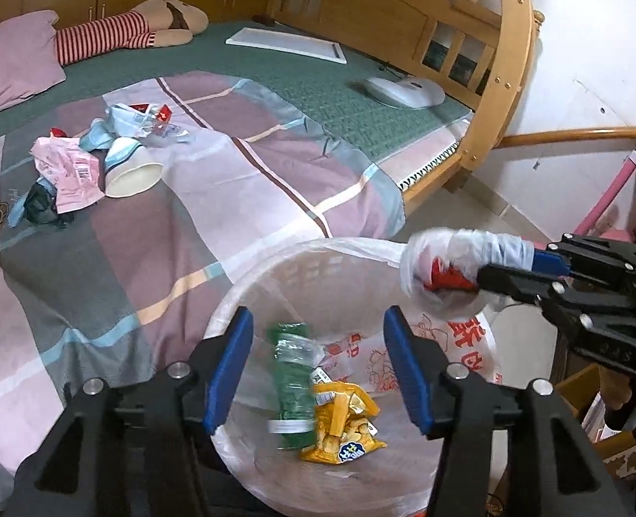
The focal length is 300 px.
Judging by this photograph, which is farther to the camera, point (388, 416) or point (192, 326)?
point (388, 416)

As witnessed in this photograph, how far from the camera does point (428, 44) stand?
102.1 cm

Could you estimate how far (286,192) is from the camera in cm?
43.5

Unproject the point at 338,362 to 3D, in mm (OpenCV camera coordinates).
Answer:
(31, 156, 433)

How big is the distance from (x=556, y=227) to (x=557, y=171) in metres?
0.276

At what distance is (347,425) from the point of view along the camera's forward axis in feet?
1.147

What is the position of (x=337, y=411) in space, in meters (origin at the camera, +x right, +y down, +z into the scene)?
(0.024, 0.193, 0.346)

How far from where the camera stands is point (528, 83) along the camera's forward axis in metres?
0.915

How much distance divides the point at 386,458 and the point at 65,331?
0.378 m

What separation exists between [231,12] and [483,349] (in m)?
1.940

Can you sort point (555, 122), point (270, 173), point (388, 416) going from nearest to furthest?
1. point (388, 416)
2. point (270, 173)
3. point (555, 122)

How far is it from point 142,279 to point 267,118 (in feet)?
1.391

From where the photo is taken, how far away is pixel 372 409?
0.364 metres

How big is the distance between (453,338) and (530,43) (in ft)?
2.604

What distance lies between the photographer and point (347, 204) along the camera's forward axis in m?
0.457

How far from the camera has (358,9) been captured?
3.648ft

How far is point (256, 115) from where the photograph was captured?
1.849 feet

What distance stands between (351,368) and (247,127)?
462 mm

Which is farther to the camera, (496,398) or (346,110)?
(346,110)

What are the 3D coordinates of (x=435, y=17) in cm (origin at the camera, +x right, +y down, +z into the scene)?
(51.3, -102.5, 92.2)

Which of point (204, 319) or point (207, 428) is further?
point (204, 319)

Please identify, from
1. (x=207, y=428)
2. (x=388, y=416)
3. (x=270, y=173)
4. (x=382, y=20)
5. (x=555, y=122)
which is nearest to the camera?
(x=207, y=428)

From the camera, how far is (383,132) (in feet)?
2.187
